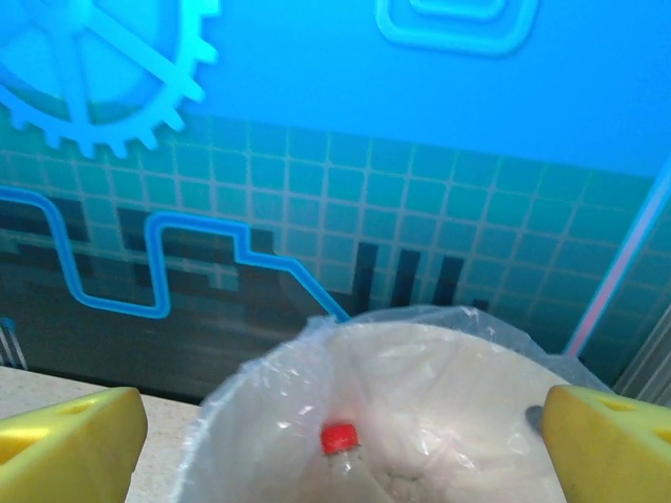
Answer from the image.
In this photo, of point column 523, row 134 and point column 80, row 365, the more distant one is point column 80, row 365.
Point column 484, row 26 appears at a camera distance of 30 cm.
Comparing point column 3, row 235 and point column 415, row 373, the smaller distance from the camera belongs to point column 415, row 373.
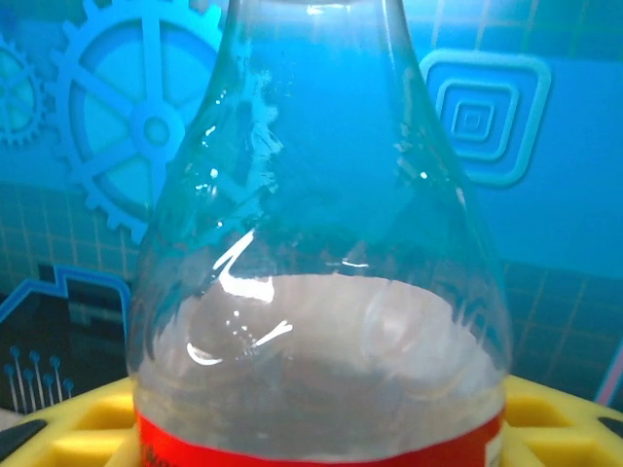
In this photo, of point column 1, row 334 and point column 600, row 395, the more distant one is point column 1, row 334.
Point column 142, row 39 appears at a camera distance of 40 cm.
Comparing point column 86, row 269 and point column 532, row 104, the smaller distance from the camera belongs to point column 532, row 104.
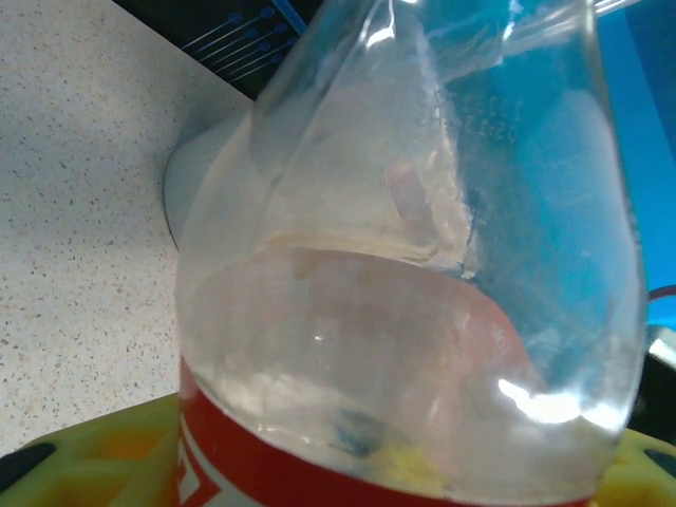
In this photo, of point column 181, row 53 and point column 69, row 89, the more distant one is point column 181, row 53.
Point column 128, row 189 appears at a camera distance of 41 cm.
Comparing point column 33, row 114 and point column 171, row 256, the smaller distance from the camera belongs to point column 33, row 114.
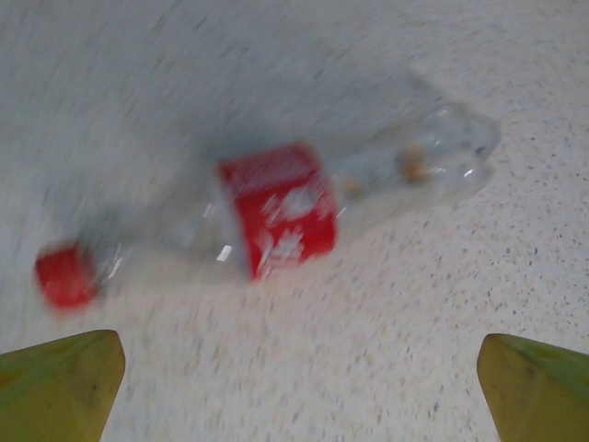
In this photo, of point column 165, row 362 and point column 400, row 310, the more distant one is point column 400, row 310.
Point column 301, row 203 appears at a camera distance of 16 cm.
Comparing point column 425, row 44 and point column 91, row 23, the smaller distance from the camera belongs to point column 91, row 23.
